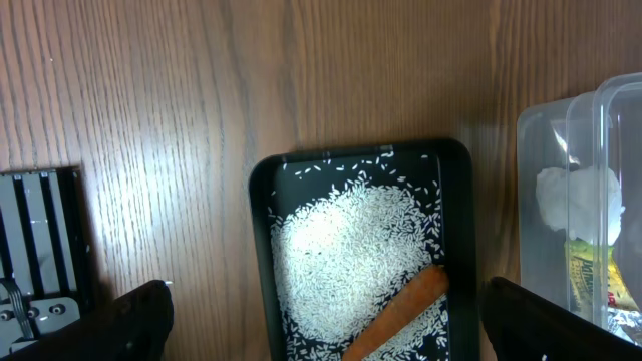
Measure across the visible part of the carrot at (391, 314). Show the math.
Real size ≈ 2.3 cm
Edges: (385, 307), (402, 326)
Size in the image = √((402 − 385)² + (326 − 307)²) = 25 px
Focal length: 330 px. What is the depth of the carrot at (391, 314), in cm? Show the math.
Distance from the camera = focal length × real size ÷ size in the image = 330 × 2.3 ÷ 25 = 30.4 cm
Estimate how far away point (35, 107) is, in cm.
27.1
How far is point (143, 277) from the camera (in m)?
0.296
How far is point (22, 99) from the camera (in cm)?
26.9
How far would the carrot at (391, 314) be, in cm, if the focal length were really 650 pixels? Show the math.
Distance from the camera = focal length × real size ÷ size in the image = 650 × 2.3 ÷ 25 = 59.8 cm
